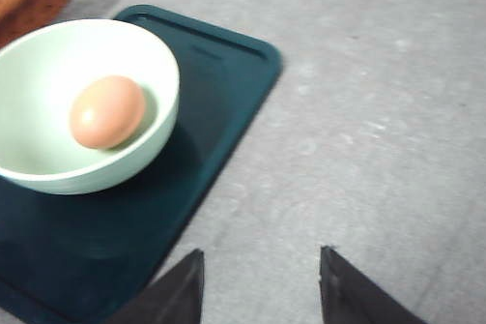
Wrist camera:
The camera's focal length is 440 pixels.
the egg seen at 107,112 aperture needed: 5.3 cm
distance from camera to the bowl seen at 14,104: 29.6 cm
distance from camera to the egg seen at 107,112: 27.7 cm
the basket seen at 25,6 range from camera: 35.7 cm
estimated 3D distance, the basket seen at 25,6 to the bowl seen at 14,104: 10.9 cm
